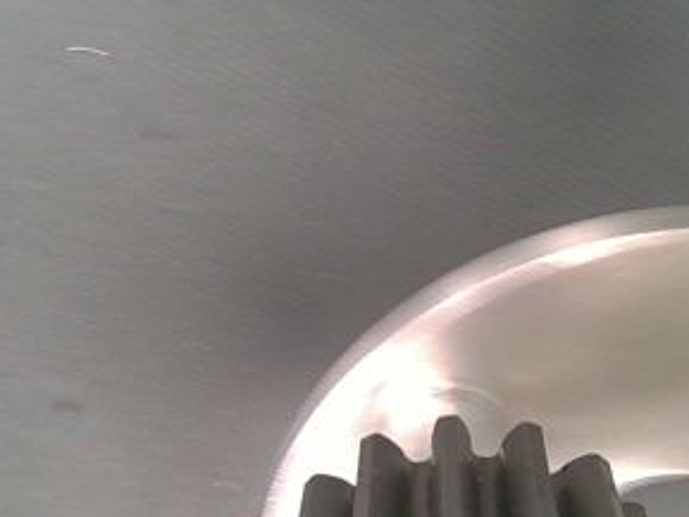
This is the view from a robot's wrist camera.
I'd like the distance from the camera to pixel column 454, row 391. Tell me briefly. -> Seen from the camera, pixel column 454, row 391 lies at a depth of 0.135m.
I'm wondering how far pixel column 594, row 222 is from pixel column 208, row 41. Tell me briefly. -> Taking depth into account, pixel column 208, row 41 and pixel column 594, row 222 are 0.058m apart.
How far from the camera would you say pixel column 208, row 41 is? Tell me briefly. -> The depth of pixel column 208, row 41 is 0.122m.
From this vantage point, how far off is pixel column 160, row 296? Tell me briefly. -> Pixel column 160, row 296 sits 0.138m from the camera.
